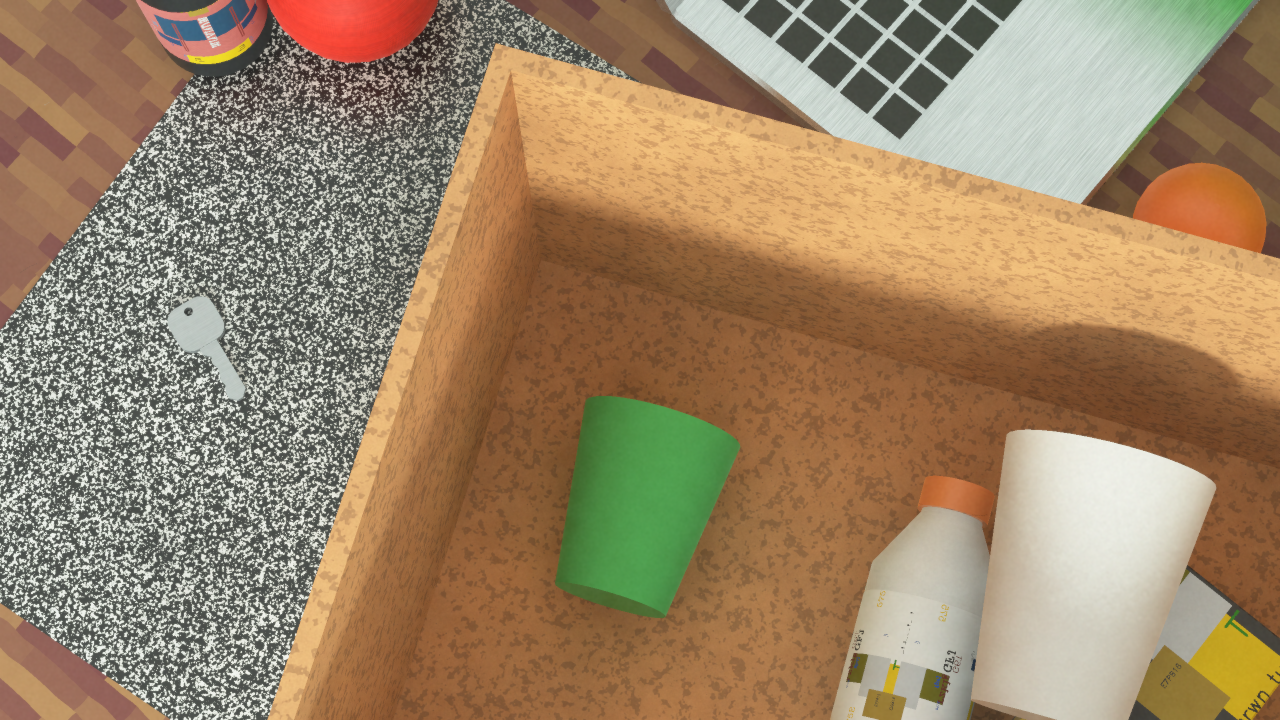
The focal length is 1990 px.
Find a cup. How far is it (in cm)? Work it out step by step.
Pixel: (639, 502)
Edge pixels: (610, 607), (667, 408)
Size in pixels = sqrt((667 - 610)^2 + (607 - 408)^2) = 207 px
True size ≈ 8.6 cm
Depth = focal length * true size / size in pixels = 1990 * 8.6 / 207 = 82.7 cm
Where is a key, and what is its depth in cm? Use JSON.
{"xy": [205, 339], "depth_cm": 88.5}
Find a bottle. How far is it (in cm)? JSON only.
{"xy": [922, 613], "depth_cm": 80.1}
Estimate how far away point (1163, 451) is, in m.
0.873
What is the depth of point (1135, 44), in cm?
91.2
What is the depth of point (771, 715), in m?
0.844
